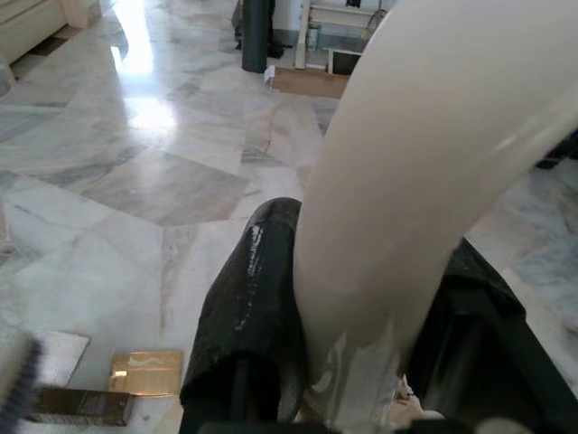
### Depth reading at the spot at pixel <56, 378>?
Roughly 71.7 cm.

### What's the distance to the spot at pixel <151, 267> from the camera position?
It's about 92.2 cm away.

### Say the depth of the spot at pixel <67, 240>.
Around 94.1 cm.

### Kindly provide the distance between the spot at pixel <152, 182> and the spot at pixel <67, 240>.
29.4 cm

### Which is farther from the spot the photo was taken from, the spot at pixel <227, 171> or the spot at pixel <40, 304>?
My answer is the spot at pixel <227, 171>.

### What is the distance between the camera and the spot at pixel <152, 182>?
The depth is 113.0 cm.

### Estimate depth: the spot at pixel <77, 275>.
I'd estimate 88.0 cm.

